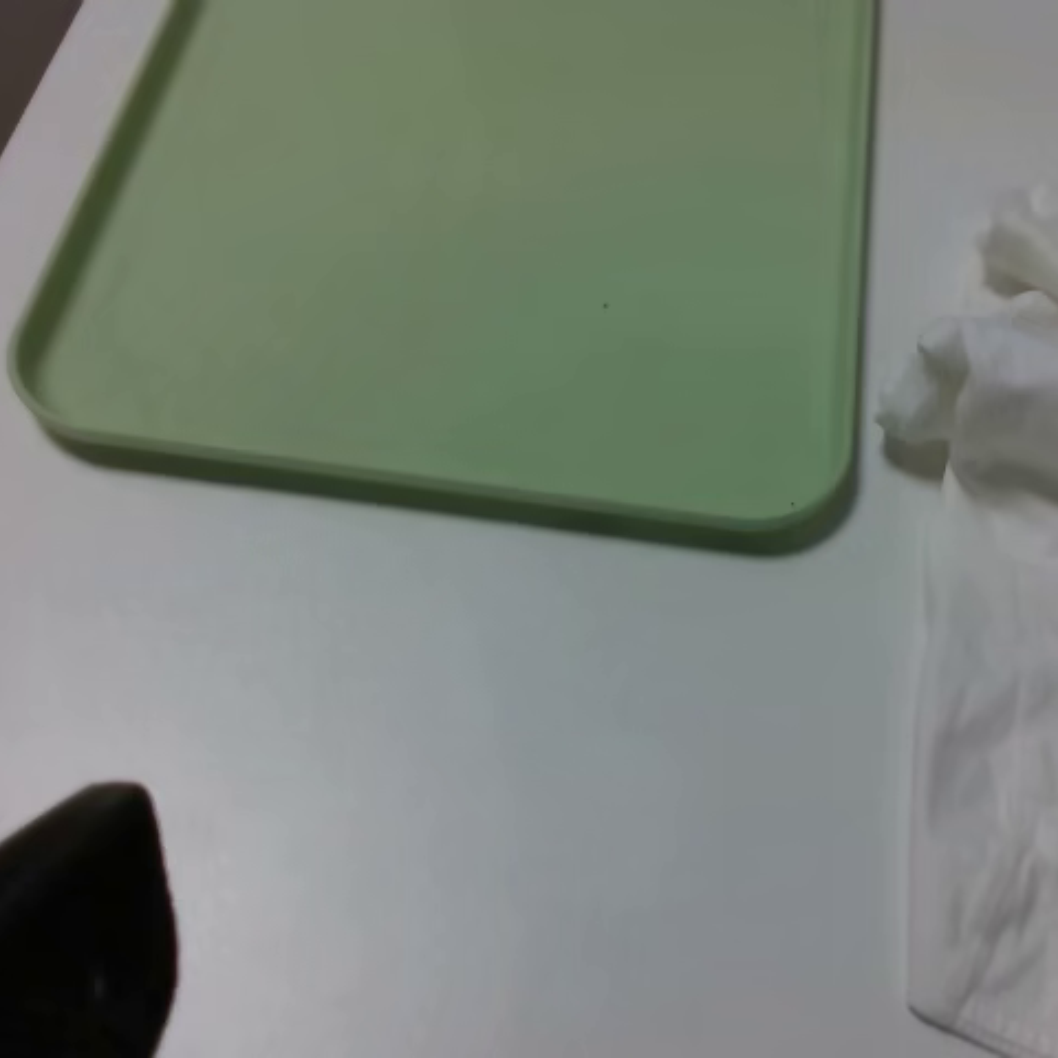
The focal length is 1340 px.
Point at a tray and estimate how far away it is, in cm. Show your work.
Position in the image: (530, 252)
Opposite edges: (65, 234), (860, 269)
Apparent size = √((860 - 65)² + (269 - 234)²) = 796 px
True size ≈ 27.2 cm
Distance = focal length · true size / apparent size = 1340 · 27.2 / 796 = 45.8 cm
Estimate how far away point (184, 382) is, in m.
0.429
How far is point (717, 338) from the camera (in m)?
0.454
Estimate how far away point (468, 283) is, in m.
0.458
